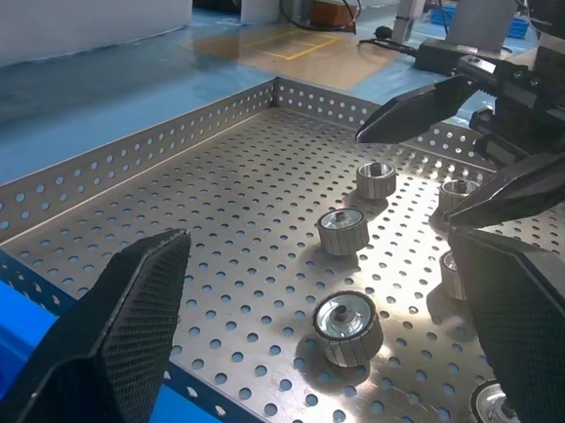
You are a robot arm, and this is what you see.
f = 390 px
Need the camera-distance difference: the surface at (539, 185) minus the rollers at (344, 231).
about -10.6 centimeters
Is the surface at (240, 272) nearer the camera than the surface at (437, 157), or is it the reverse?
the surface at (240, 272)
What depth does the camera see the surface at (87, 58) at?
about 62.2 centimeters
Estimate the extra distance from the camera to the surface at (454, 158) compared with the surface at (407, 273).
about 16.6 centimeters
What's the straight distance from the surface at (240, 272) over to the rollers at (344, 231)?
about 7.5 centimeters
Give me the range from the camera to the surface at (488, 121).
about 21.6 centimeters
